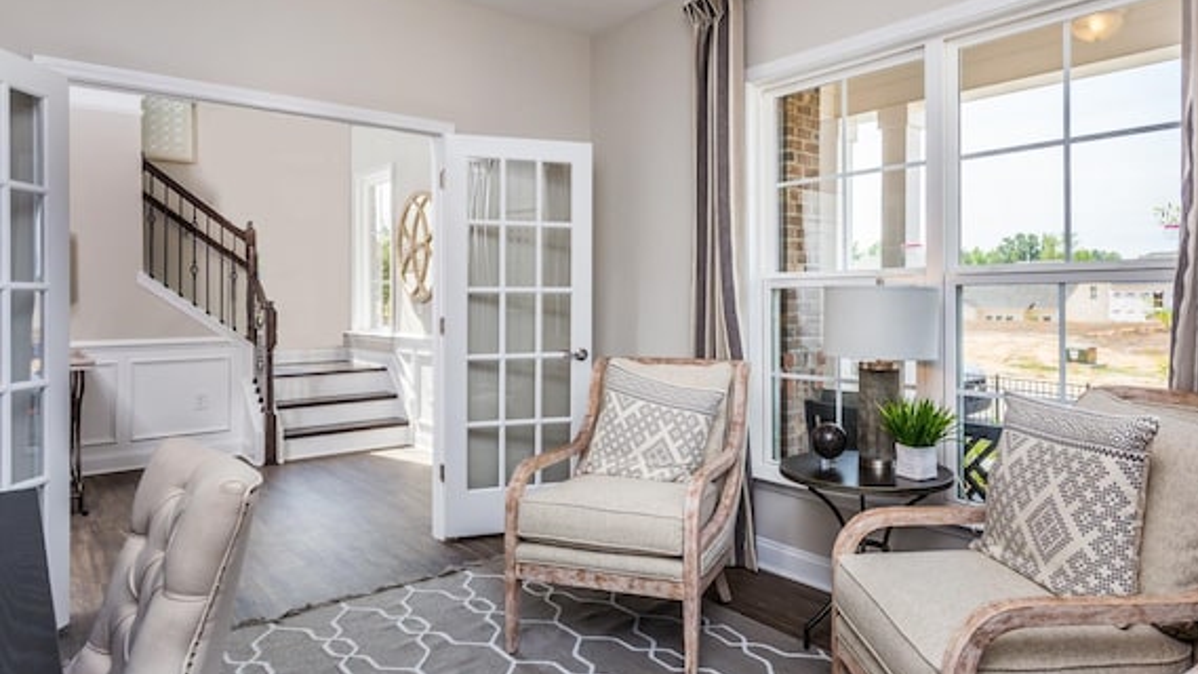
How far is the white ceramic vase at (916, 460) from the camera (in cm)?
246.5
